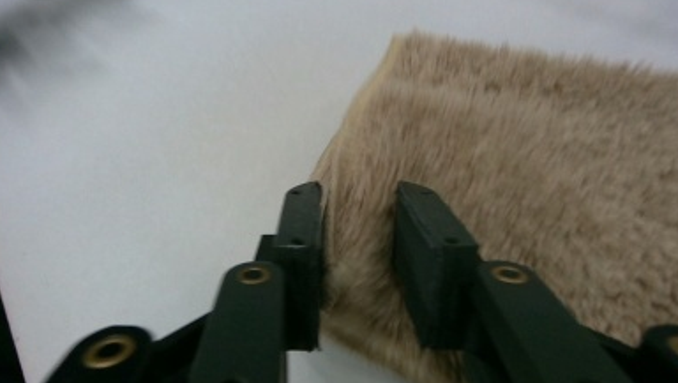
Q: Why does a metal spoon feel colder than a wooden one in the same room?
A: Metal conducts heat away from your hand faster than wood does.
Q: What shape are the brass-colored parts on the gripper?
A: Round, like rings.
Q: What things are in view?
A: A fuzzy tan cloth on a white surface and a black two-fingered gripper.
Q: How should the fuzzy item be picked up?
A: Pinch an edge and lift gently.
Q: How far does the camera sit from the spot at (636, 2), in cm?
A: 17.7cm, roughly.
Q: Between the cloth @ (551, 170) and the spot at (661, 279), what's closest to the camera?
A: Going with the spot at (661, 279).
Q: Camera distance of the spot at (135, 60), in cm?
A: About 24.7cm from the camera.
